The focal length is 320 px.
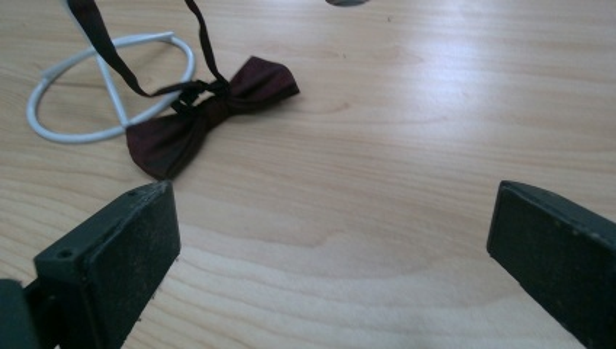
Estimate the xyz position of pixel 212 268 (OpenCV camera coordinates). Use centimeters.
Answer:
(-4.8, 4.7, 16.0)

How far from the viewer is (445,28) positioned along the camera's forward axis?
269 millimetres

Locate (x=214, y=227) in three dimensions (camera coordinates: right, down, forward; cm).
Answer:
(-5.1, 2.9, 17.4)

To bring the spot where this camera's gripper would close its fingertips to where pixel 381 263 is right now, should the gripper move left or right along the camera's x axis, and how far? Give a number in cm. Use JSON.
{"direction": "right", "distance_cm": 2.7}

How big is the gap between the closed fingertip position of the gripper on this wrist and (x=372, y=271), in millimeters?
58

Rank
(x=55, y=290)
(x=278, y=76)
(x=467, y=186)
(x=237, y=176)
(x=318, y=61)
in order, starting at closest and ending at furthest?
1. (x=55, y=290)
2. (x=467, y=186)
3. (x=237, y=176)
4. (x=278, y=76)
5. (x=318, y=61)

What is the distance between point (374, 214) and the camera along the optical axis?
0.553 feet

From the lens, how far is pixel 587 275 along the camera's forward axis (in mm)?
63

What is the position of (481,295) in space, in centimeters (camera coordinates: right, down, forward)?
(7.8, 5.4, 13.9)

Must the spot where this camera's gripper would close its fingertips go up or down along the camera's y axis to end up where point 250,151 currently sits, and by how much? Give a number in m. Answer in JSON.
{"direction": "up", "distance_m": 0.023}

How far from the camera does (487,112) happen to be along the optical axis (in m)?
0.20

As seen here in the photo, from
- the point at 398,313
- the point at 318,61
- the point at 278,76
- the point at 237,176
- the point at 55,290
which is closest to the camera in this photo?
the point at 55,290

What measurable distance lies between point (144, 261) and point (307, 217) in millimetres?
105

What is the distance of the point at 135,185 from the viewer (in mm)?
198

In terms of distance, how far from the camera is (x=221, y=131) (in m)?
0.22

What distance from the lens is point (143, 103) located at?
0.798 feet

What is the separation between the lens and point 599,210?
157 millimetres

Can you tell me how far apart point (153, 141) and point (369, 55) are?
0.18 metres

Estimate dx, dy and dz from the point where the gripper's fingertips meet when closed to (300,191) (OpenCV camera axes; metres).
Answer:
(-0.013, 0.001, 0.070)

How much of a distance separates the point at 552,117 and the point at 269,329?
20.8 centimetres

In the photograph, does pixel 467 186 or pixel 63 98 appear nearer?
pixel 467 186

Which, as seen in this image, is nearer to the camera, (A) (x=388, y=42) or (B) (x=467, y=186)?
(B) (x=467, y=186)

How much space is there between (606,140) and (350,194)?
15.2 centimetres

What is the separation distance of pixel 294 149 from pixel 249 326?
0.348 feet

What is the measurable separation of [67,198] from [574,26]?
1.288 feet

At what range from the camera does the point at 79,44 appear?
311 millimetres
